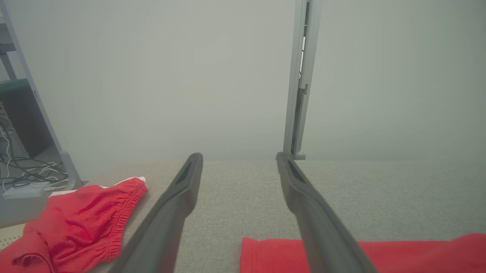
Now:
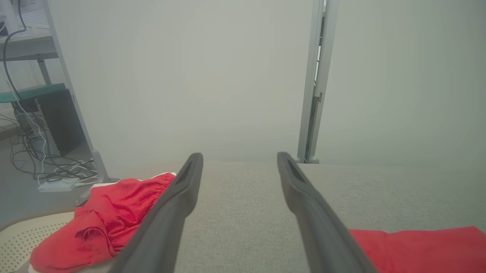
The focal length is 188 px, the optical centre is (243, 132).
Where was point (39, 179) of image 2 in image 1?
[4, 184]
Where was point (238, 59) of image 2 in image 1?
[218, 48]
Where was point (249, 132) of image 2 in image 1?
[232, 127]
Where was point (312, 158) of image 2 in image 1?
[298, 153]
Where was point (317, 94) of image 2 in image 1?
[302, 86]
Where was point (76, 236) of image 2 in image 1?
[14, 264]
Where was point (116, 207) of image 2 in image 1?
[69, 223]
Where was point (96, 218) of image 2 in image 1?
[38, 241]
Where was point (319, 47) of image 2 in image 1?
[304, 37]
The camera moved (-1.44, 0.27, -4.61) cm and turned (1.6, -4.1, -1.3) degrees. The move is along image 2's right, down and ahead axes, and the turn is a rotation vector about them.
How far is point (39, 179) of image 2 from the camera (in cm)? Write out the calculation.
Same point in image 1: (4, 184)
Lens distortion: too large to triangulate
Estimated depth ~ 105.4 cm
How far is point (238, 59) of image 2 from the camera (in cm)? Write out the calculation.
Same point in image 1: (218, 48)
Lens distortion: small
With the camera's turn undone = (218, 48) rotated by (-1.6, 4.1, 1.3) degrees = (234, 54)
Disparity in y = 54 - 59 = -5 px, too small to triangulate
Estimated depth ~ 65.9 cm
